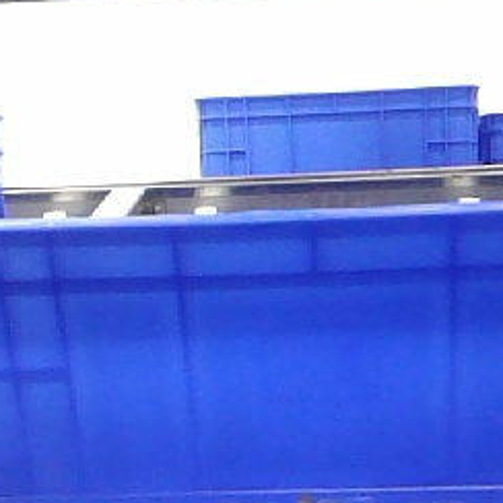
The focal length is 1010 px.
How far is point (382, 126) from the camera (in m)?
1.537
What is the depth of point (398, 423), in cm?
53.9
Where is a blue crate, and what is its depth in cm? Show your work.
Location: (396, 128)
Edge pixels: (200, 138), (478, 125)
Span in the image = sqrt((478 - 200)^2 + (138 - 125)^2) = 278 px
Actual span ≈ 42.3 cm
Depth = focal length * actual span / span in the image = 1010 * 42.3 / 278 = 153.7 cm
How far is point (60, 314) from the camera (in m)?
0.526
